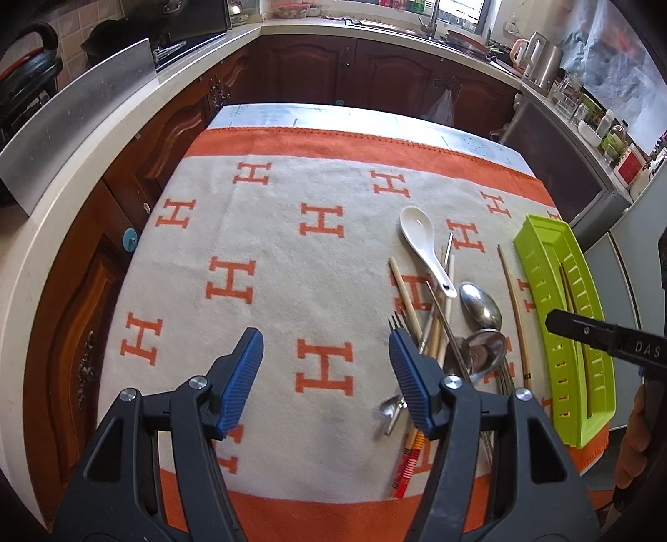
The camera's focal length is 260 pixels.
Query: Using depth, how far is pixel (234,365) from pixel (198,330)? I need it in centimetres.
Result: About 13.9 centimetres.
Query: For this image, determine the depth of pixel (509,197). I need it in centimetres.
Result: About 33.3 centimetres.
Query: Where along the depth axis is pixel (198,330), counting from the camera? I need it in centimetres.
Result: About 19.9 centimetres.
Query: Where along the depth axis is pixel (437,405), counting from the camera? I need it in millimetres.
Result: About 68 millimetres.
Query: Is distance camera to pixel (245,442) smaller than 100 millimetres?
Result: Nope.
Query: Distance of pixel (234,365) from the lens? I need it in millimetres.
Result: About 87 millimetres.
